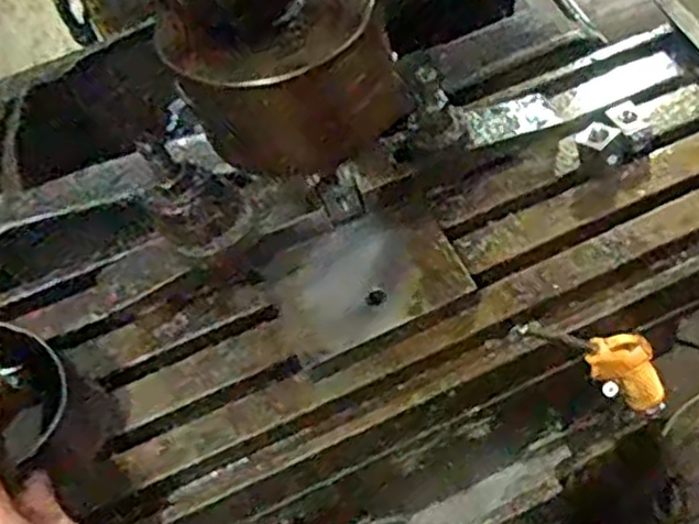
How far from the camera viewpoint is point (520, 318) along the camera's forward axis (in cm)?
53.2

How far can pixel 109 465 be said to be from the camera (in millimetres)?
545

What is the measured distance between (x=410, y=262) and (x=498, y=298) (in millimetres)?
67

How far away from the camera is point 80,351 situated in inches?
23.38

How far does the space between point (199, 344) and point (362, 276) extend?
0.13 metres

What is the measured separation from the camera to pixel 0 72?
173.4cm

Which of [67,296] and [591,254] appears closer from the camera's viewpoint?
[591,254]

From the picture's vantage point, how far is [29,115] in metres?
0.76

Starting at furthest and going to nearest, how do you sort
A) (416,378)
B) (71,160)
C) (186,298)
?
(71,160) > (186,298) > (416,378)

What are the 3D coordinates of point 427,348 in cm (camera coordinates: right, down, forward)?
(5.6, 6.0, 53.2)

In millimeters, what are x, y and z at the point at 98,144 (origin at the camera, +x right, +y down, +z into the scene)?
(-218, -104, 776)

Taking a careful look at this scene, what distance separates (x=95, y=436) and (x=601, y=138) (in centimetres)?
41.2

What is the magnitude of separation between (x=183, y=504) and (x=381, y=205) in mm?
244

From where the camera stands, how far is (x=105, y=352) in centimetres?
59.3

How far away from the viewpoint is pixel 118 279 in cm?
61.1

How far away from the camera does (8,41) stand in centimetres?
172.0

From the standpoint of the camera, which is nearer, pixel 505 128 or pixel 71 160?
pixel 505 128

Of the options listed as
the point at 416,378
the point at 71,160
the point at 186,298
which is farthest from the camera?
the point at 71,160

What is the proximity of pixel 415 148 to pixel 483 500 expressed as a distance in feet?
0.96

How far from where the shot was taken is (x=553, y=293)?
1.767 ft

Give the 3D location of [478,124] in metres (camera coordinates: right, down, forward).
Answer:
(0.099, -0.101, 0.578)

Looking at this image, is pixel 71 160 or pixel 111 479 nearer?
pixel 111 479

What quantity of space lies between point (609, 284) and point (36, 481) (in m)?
0.38
